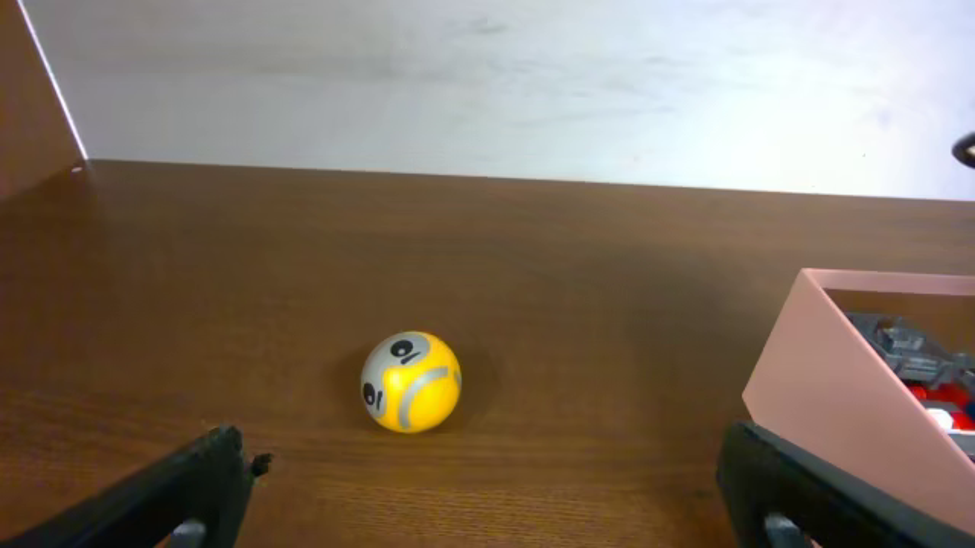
(1) Is the yellow ball seen at (410, 382) small enough across to fit a 9 cm opening?
Solution: Yep.
(2) How far away does the yellow ball seen at (410, 382) sit from the point where this was shot? A rough figure will do.
Solution: Approx. 27 cm.
